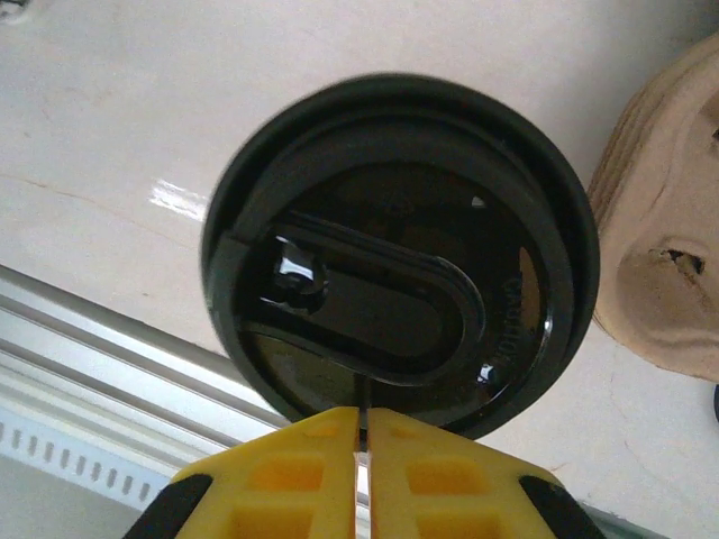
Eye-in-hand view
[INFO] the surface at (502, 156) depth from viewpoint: 0.08 meters
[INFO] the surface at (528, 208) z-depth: 0.08 meters
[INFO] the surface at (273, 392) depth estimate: 0.09 meters
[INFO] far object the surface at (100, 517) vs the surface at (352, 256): the surface at (100, 517)
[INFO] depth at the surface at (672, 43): 0.17 meters
